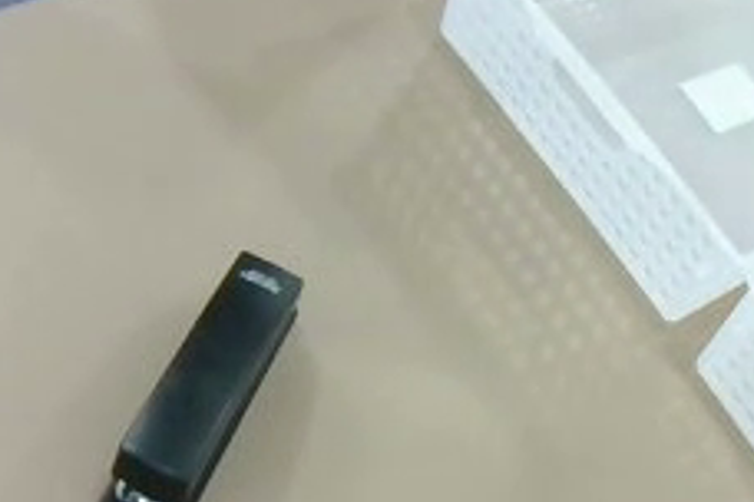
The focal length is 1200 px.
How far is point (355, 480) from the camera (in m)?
0.477
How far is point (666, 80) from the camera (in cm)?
61.7
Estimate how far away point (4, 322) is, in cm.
47.1
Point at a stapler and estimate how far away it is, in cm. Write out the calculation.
Location: (206, 404)
Endpoints: (160, 380), (239, 422)
Apparent size = sqrt((239 - 160)**2 + (422 - 380)**2) = 89 px
Actual size ~ 3.2 cm
Depth = focal length * actual size / apparent size = 1200 * 3.2 / 89 = 43.1 cm
